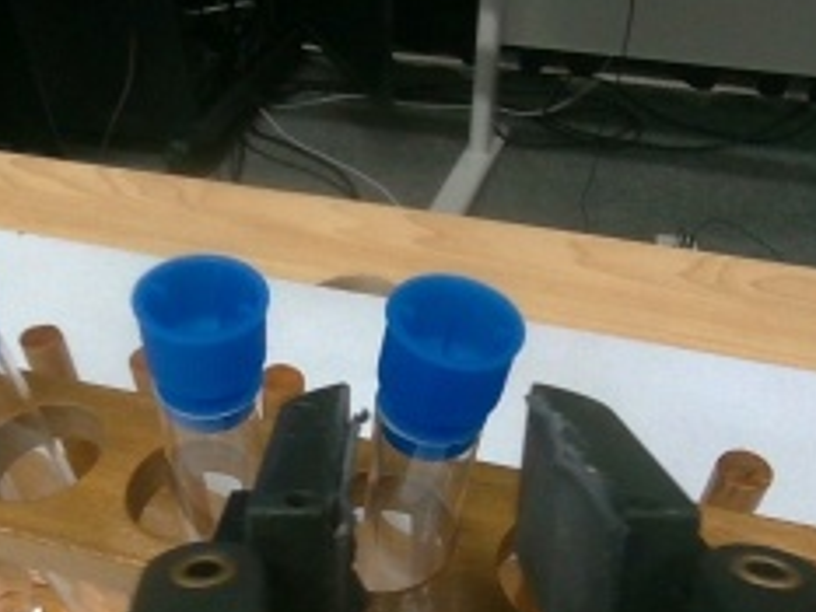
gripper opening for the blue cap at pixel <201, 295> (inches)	0.6
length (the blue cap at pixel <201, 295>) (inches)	0.9
